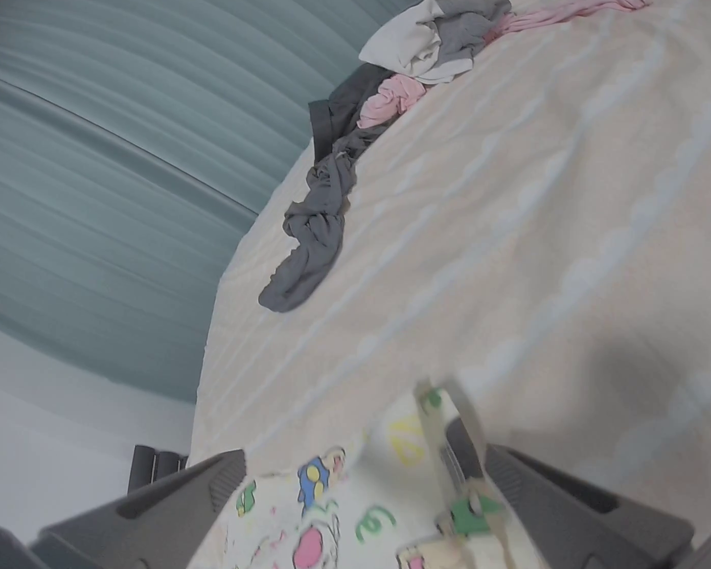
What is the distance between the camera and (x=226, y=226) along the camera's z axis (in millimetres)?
1367

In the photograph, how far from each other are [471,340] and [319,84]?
4.834 feet

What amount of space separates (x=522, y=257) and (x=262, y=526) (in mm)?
285

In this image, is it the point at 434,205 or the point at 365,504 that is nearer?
the point at 365,504

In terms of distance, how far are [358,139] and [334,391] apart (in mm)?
405

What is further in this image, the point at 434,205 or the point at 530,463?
the point at 434,205

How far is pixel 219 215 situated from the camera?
132.8cm

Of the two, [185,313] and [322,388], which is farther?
[185,313]

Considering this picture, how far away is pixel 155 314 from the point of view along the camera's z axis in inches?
57.23

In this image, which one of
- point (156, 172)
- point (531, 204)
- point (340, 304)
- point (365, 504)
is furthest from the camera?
point (156, 172)

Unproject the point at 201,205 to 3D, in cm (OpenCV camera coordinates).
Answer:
(-80.4, -43.3, 126.7)

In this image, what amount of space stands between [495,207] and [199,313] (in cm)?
179.8

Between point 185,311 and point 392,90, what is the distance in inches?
66.41

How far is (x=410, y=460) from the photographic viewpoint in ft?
0.332

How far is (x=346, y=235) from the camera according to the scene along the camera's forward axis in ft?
1.133

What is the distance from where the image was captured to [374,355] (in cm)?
20.5

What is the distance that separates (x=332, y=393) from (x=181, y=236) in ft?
4.869

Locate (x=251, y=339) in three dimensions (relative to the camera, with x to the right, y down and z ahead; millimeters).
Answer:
(-192, 97, 459)

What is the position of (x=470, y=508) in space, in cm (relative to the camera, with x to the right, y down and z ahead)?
(4.6, 8.7, 7.6)

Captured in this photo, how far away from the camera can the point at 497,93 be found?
24.2cm

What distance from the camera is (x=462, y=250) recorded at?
187mm

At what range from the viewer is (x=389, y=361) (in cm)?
19.0

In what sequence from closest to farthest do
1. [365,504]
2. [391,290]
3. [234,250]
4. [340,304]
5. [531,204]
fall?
[365,504] < [531,204] < [391,290] < [340,304] < [234,250]
